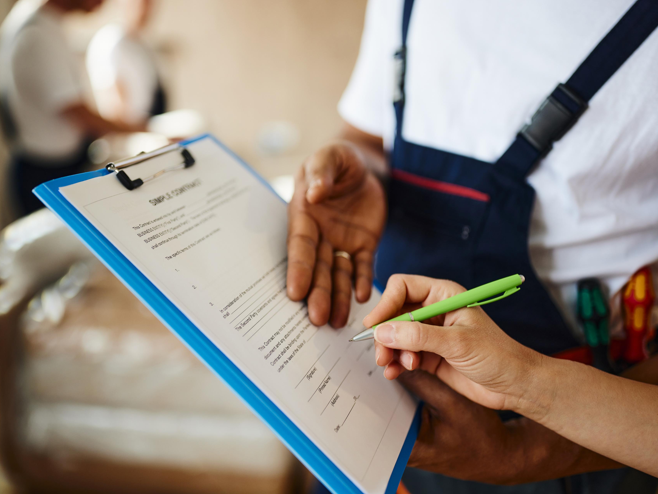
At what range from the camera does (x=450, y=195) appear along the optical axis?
2.22ft

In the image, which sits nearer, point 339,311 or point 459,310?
point 459,310

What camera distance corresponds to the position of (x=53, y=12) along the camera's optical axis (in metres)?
1.79

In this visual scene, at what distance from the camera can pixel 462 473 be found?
0.58 metres

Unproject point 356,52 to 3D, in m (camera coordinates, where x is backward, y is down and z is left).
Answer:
(-3.04, -1.31, -0.18)

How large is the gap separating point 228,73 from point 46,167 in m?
1.56

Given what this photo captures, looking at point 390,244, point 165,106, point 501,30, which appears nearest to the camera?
point 501,30

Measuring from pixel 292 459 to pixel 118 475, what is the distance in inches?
21.5

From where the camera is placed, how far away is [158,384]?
1372 mm

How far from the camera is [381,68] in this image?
0.79 meters

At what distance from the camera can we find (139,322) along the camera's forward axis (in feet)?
4.68

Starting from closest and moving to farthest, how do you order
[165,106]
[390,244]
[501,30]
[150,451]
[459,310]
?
[459,310], [501,30], [390,244], [150,451], [165,106]

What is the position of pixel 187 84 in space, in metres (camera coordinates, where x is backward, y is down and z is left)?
(-3.21, -1.17, 1.02)

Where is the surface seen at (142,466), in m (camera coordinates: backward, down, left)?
(-1.38, 0.68, 0.57)

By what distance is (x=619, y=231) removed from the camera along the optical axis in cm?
61

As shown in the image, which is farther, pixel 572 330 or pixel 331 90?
pixel 331 90

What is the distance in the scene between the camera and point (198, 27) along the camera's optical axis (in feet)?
10.0

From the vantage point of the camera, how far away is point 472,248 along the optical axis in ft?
2.19

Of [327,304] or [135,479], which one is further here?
[135,479]

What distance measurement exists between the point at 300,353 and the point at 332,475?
0.40ft

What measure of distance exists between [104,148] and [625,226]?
129 inches

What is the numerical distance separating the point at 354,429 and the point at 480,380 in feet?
0.44

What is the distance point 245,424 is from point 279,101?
2.42 metres
